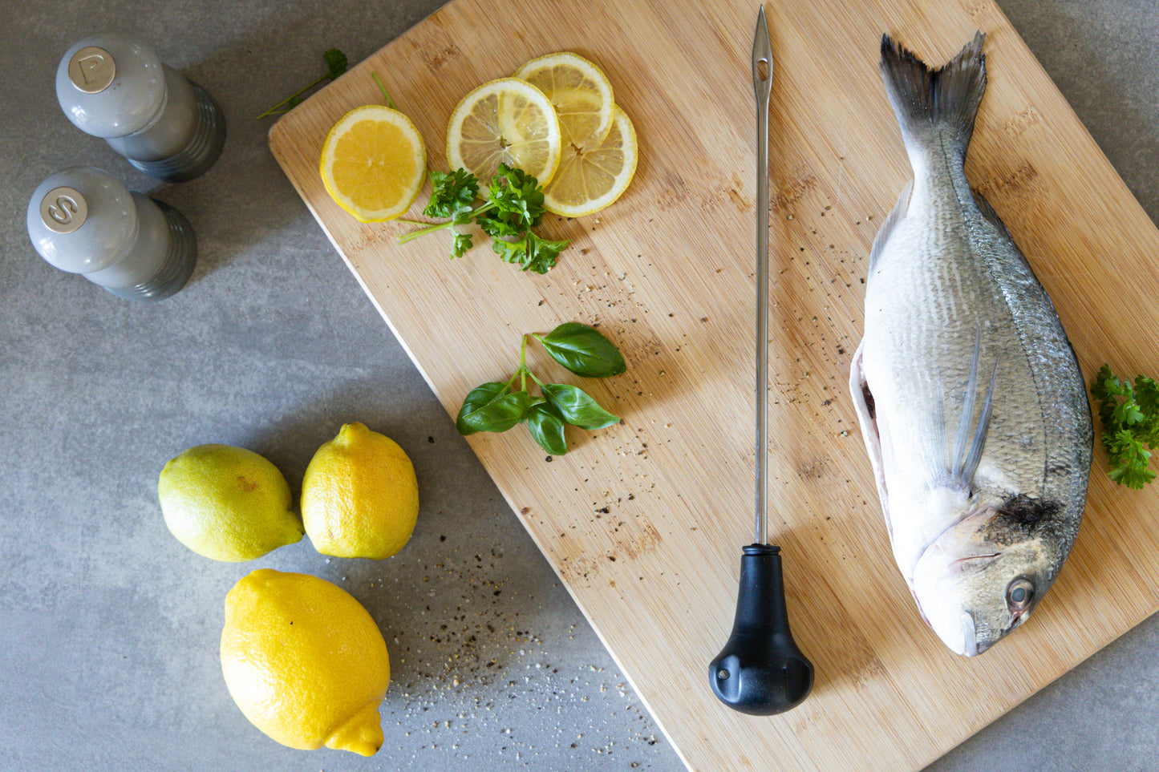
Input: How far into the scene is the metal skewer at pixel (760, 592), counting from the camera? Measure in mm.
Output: 376 mm
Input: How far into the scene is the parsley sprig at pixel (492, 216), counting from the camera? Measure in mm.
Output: 397 mm
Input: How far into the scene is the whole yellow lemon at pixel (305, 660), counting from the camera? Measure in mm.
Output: 360 mm
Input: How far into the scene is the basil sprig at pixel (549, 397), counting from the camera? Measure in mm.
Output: 395 mm
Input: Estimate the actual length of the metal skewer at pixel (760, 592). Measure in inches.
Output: 12.2 in
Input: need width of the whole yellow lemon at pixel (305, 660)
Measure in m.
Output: 0.068 m
